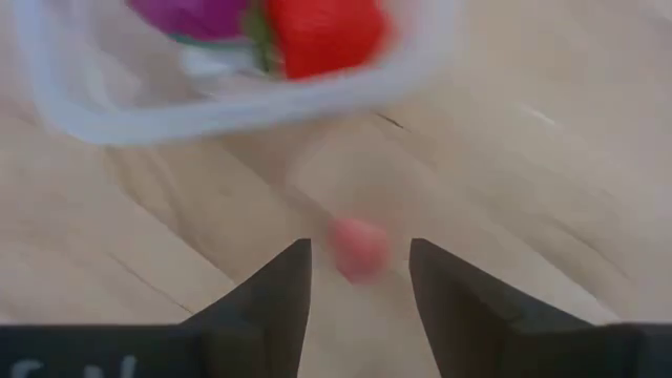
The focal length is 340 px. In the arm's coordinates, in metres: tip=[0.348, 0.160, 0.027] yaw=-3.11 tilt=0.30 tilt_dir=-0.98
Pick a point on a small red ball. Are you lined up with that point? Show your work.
Small red ball: pixel (358, 239)
Spot straight below the gripper: (371, 224)
Offset right in the picture ≈ -0.005 m
Offset up in the picture ≈ -0.007 m
Picture right, in the arm's axes = (cos(yaw), sin(yaw)) = (cos(-3.11), sin(-3.11)) = (-1.000, -0.032)
Picture up, in the arm's axes = (-sin(yaw), cos(yaw)) = (0.032, -1.000)
Move = offset right × picture right + offset up × picture up = -0.005 × (-1.000, -0.032) + (-0.007) × (0.032, -1.000) = (0.005, 0.007) m
New position = tip + move = (0.348, 0.160) + (0.005, 0.007) = (0.353, 0.167) m
Length of the move = √(0.005² + 0.007²) = 0.009 m
Lined up (within 0.02 m)? 0.009 < 0.02, so yes
